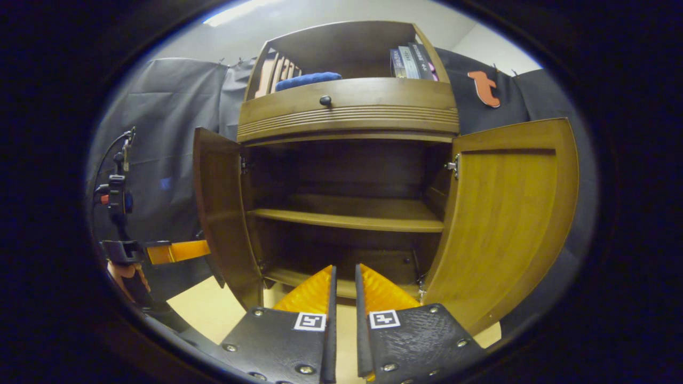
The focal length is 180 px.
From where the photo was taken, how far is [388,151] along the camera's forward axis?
596 millimetres

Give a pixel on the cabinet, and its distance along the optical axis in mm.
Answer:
[347,112], 313 mm

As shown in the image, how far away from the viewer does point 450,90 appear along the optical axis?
10.01 inches

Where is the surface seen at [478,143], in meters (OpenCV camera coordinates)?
(0.206, -0.091, 0.187)

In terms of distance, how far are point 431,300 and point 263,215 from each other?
0.512 metres

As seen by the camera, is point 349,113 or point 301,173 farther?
point 301,173

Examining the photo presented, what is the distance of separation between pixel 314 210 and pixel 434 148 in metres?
0.406

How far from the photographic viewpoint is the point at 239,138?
1.241ft

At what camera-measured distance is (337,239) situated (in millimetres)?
779

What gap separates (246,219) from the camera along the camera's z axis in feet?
1.421

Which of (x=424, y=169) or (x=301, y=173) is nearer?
(x=424, y=169)

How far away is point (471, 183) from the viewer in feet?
0.731

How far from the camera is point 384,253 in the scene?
0.722 m

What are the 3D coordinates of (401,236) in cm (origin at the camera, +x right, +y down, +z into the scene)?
(26.5, 20.5, 71.7)

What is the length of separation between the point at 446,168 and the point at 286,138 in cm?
37.2

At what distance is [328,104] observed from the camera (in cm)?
31.3
